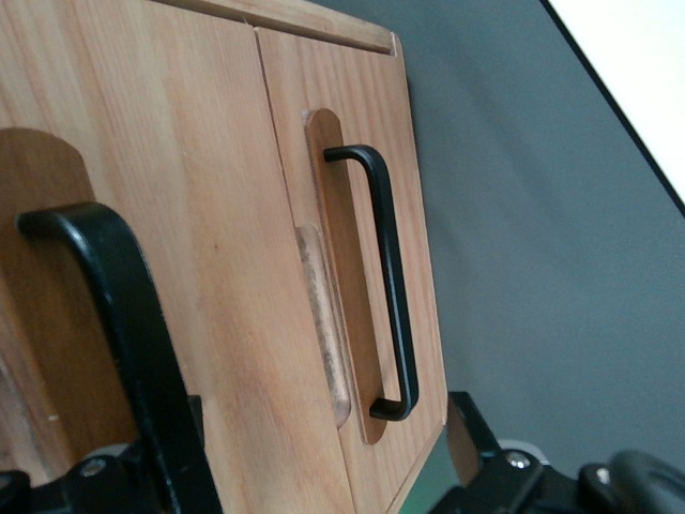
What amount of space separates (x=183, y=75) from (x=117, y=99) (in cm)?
3.1

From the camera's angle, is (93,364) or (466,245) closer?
(93,364)

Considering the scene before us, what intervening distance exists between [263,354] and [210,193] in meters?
0.08

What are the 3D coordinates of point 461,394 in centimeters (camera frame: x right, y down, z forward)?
(3.7, 4.5, 13.3)

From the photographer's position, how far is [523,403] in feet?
1.14

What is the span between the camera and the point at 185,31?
156mm

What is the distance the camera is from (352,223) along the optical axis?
247mm

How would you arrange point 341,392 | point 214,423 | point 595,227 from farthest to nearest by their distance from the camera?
point 595,227, point 341,392, point 214,423

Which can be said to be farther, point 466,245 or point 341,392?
point 466,245

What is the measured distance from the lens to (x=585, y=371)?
1.025 ft

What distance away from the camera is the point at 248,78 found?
7.25 inches

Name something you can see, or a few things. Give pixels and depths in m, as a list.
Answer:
- thick black bar (118, 311): 0.099 m

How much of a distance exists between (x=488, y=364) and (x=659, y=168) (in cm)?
19.4

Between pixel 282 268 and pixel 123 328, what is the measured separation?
10.5 centimetres

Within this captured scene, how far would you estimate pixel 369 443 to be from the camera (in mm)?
264

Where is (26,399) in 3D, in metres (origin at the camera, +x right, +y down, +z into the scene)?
(-0.086, 0.038, 0.109)

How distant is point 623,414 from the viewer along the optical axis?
1.009 ft

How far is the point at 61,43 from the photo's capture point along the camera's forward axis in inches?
4.71
